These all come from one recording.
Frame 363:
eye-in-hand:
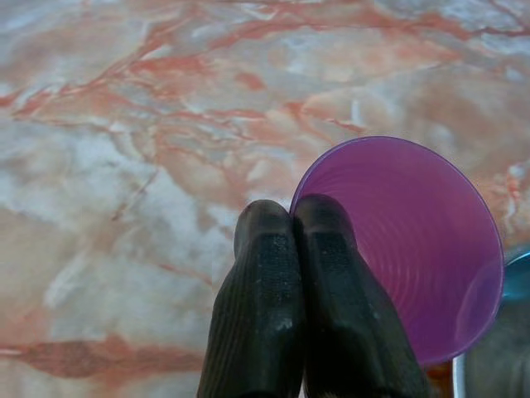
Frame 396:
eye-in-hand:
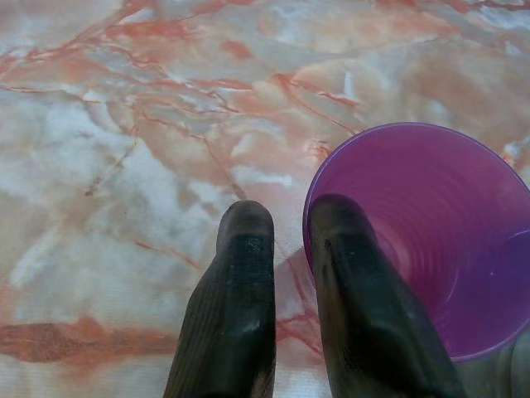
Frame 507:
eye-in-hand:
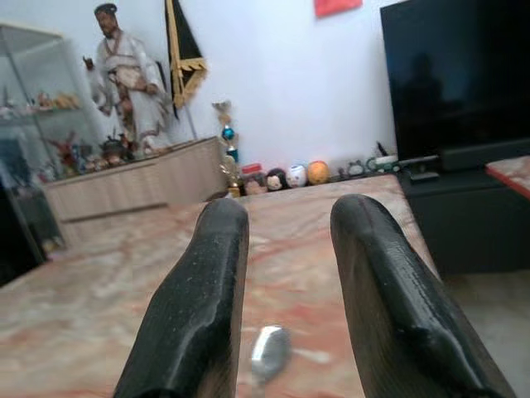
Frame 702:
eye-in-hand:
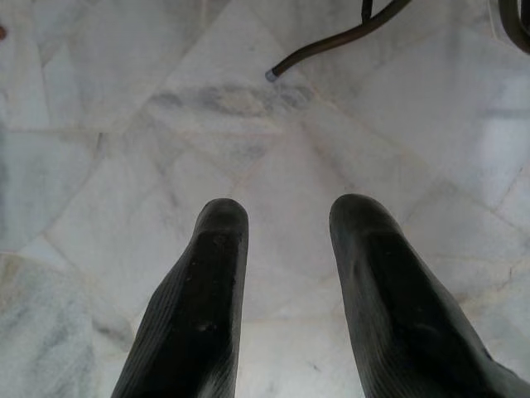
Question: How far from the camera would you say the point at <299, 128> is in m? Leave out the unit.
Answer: 0.716

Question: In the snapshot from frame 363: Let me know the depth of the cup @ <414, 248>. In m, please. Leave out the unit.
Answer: 0.138

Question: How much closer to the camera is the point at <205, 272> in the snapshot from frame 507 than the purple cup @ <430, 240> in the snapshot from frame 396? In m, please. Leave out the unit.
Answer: 0.078

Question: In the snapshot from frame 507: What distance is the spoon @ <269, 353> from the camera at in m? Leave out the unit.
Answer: 0.324

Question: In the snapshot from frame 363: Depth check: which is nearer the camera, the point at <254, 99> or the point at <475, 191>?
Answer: point at <475, 191>

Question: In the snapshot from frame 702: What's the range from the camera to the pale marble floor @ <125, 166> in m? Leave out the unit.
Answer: 0.794

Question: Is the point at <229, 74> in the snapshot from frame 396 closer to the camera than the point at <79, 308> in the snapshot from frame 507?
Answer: Yes.

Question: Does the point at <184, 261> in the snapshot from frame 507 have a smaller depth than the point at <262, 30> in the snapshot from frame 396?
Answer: Yes.

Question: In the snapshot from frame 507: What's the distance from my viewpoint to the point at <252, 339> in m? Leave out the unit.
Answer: 0.371

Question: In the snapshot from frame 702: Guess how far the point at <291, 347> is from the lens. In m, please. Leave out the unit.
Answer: 0.633

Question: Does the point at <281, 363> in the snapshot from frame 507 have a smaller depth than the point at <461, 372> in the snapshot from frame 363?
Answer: No.

